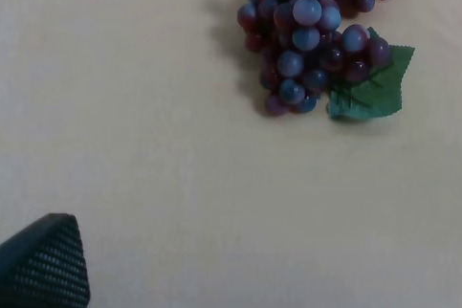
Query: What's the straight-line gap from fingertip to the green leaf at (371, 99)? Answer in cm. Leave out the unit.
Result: 30.0
